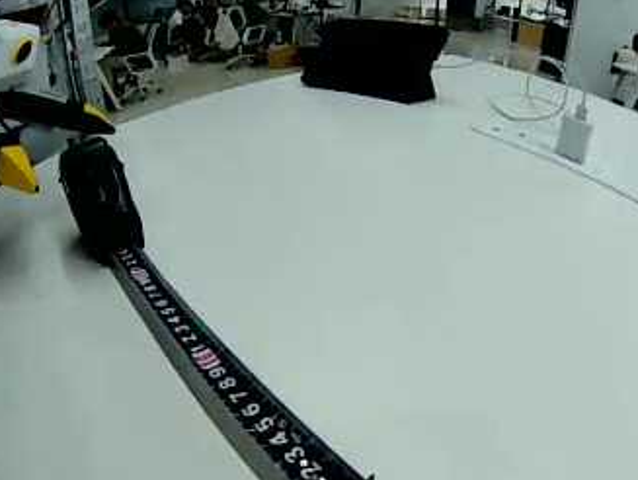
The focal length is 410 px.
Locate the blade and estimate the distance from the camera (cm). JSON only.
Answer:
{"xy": [235, 399], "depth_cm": 16.8}

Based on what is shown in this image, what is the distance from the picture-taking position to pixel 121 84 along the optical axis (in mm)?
3954

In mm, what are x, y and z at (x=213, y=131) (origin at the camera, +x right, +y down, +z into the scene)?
(-136, -144, 517)

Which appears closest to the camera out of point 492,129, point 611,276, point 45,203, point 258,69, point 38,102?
point 611,276

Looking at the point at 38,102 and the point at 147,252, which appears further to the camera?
the point at 38,102

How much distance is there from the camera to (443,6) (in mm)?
5293

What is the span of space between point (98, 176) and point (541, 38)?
630.8cm

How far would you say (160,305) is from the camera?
22.8 centimetres

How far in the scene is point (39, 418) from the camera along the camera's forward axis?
0.569 ft

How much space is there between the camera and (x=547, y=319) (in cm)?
21.4

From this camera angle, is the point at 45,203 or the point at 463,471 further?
the point at 45,203

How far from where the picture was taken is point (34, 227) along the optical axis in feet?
1.180

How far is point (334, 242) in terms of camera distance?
28.5cm

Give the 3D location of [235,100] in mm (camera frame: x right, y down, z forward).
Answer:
(-139, -235, 654)

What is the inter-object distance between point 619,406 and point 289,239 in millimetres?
234

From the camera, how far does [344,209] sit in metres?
0.323

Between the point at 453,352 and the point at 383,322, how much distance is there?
4.2cm

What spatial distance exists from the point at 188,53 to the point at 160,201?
529.6 cm
